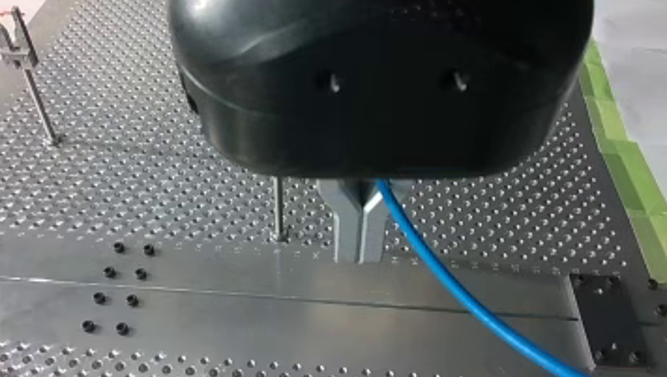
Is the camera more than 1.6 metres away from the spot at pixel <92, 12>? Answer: no
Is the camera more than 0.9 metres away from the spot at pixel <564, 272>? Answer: no
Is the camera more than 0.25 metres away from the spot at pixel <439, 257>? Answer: yes
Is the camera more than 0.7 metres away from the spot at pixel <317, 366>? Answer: no
